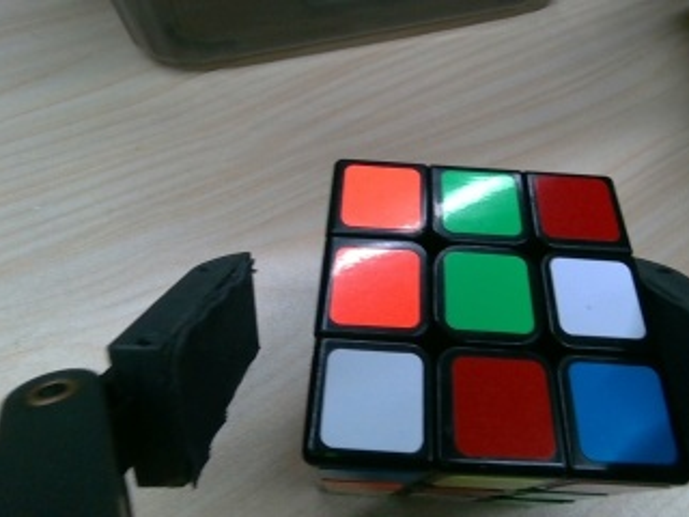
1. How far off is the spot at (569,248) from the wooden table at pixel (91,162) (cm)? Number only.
16.0
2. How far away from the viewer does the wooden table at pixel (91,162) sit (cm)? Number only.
16.9
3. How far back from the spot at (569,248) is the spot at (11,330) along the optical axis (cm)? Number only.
6.6
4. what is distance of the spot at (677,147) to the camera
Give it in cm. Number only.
16.8
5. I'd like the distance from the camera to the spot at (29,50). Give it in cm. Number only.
20.0
